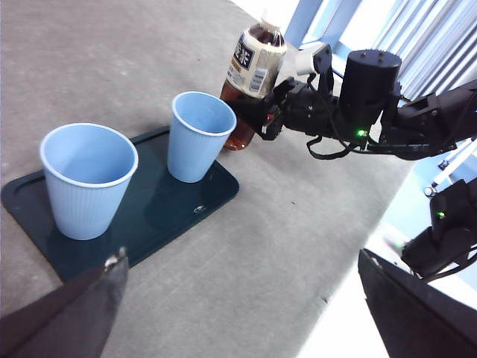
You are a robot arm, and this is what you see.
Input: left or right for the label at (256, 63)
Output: Going by the photo, right.
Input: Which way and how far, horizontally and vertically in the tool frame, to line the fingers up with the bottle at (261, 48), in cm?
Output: It's 2.0 cm to the right and 7.5 cm up in the gripper's frame.
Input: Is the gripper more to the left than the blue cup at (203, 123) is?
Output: No.
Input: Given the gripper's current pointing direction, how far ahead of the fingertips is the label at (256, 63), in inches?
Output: 14.2 in from the fingertips.
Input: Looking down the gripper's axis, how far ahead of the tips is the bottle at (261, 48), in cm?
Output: 35.3 cm from the fingertips.
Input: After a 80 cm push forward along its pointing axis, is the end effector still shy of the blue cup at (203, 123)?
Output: No.
